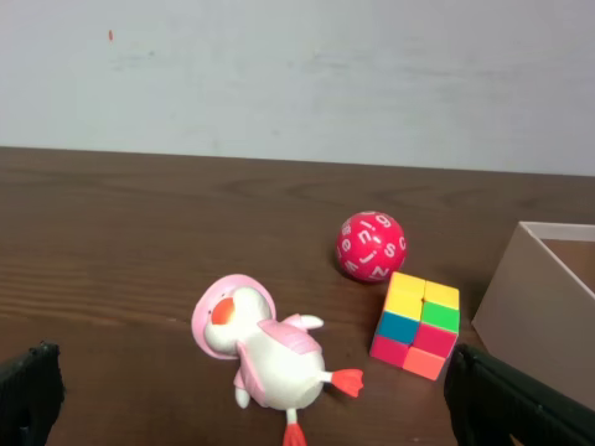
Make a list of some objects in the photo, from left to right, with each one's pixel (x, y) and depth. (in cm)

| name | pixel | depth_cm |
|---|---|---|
| white duck toy | [282, 367] | 24.2 |
| red letter ball | [371, 245] | 34.5 |
| colorful puzzle cube | [417, 330] | 27.3 |

